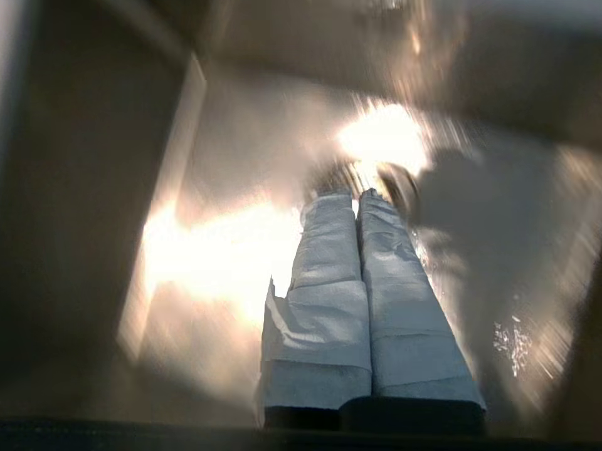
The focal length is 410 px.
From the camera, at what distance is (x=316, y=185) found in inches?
18.91

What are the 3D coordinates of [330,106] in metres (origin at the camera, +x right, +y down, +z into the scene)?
(0.036, -0.146, 0.496)

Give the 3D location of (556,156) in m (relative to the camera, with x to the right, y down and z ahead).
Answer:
(0.272, -0.073, 0.420)

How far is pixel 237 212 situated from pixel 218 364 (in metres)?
0.18

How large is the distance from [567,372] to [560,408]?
0.117 feet

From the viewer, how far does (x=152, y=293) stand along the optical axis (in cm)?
50.1

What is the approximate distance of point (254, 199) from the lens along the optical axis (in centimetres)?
49.5

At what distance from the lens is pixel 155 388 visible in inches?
18.97

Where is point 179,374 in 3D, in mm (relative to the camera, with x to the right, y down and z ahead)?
(-144, 176, 483)

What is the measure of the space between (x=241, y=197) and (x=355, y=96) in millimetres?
180

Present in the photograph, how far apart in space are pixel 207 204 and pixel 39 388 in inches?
9.92

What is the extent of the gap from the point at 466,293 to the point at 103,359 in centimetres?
41.5

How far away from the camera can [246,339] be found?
1.563 feet

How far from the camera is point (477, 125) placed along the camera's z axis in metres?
0.43

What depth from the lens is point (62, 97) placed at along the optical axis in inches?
13.28

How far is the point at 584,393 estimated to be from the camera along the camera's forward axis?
36.0 centimetres

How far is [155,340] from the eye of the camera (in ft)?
1.62

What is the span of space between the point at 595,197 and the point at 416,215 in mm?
180
